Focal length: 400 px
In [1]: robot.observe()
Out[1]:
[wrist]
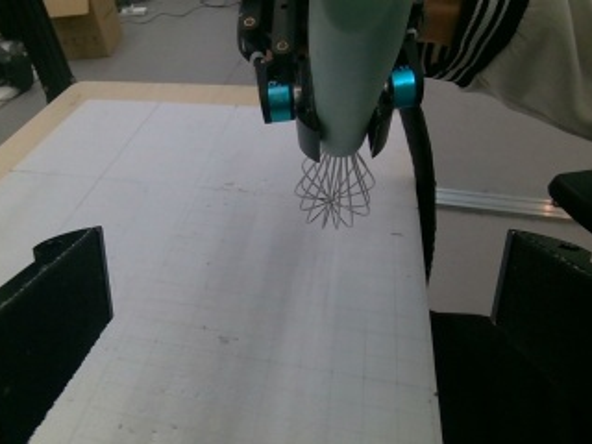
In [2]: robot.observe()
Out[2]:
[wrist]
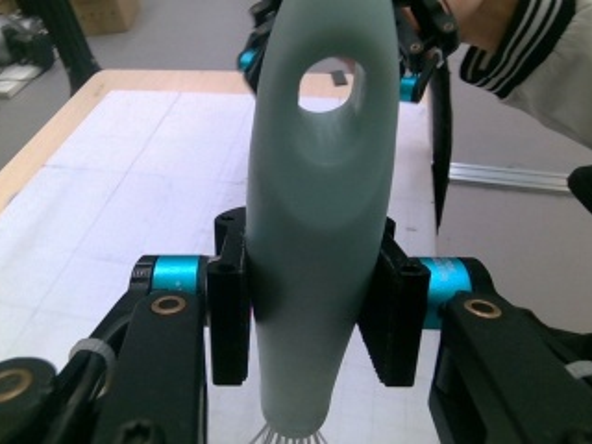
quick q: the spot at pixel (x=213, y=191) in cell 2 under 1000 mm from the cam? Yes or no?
yes
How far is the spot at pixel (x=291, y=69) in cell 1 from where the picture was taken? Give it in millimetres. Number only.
176
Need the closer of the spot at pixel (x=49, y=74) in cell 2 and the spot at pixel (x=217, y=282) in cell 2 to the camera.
spot at pixel (x=217, y=282) in cell 2
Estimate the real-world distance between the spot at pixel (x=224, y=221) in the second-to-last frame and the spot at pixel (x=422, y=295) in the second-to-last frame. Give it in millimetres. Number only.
206
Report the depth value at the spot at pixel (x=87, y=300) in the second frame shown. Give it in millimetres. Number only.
376
